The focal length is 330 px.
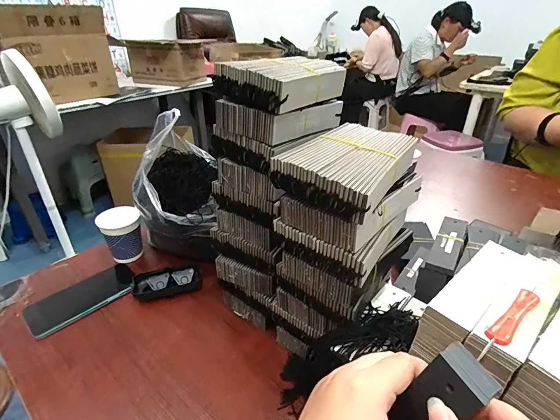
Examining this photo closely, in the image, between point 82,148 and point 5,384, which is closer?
point 5,384

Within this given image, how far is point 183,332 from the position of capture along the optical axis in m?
0.480

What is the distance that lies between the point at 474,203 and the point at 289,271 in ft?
2.180

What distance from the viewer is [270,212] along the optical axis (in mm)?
403

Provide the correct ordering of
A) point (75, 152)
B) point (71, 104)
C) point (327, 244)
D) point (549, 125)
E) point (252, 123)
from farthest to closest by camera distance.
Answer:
1. point (75, 152)
2. point (71, 104)
3. point (549, 125)
4. point (252, 123)
5. point (327, 244)

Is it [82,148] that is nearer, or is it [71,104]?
[71,104]

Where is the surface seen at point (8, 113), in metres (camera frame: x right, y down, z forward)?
(-1.084, -0.385, 1.320)

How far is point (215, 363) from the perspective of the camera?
445 millimetres

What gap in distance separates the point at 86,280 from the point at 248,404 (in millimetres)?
360

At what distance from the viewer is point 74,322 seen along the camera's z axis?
0.500 meters

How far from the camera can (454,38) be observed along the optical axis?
2.336 m

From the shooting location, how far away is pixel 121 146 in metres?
2.081

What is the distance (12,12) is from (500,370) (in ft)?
6.328

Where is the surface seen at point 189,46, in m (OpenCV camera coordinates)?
(-0.560, -1.012, 2.048)

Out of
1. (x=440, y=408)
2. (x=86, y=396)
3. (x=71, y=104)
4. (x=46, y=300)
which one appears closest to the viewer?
(x=440, y=408)

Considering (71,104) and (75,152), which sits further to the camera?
(75,152)

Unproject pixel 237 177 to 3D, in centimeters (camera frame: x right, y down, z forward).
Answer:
(-5.4, -4.1, 41.4)

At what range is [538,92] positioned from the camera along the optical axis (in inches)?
43.29

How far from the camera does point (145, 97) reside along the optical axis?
1.811 metres

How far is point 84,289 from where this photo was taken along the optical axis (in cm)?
58.1

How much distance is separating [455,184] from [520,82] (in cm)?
56.4

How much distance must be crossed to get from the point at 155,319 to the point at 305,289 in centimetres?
25.0

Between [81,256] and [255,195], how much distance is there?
43.3cm
